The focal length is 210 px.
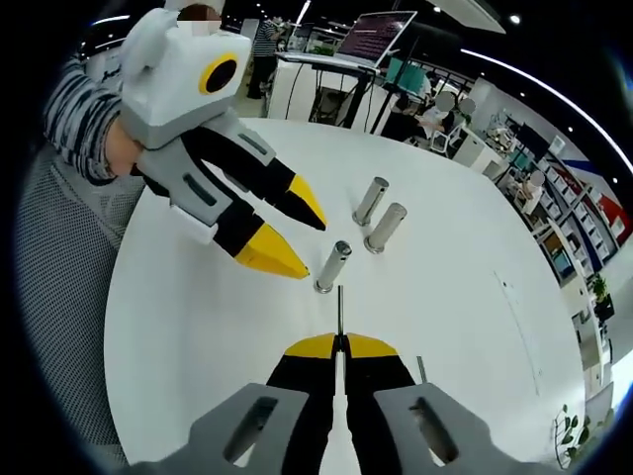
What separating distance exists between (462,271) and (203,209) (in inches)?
13.09

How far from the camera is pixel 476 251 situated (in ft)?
1.065

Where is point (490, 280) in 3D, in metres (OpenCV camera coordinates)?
(0.281, 0.068, 0.288)

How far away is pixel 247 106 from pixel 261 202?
294.9 cm

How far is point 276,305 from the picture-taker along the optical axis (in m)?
0.175

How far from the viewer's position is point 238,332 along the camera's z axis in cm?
14.9

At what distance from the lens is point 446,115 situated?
1840 millimetres

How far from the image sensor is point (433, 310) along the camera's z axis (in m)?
0.218

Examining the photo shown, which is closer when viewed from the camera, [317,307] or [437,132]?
[317,307]

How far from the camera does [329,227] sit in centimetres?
25.2

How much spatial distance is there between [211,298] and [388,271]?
188mm

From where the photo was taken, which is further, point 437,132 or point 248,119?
point 437,132

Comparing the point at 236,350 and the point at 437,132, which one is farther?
the point at 437,132

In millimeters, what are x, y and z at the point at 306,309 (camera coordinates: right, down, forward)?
(-22, 60, 181)

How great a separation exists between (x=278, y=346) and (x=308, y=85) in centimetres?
205.1

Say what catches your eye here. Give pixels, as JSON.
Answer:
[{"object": "cotter pin", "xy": [339, 310]}]

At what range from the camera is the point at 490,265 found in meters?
0.315

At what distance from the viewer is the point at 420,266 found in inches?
10.08
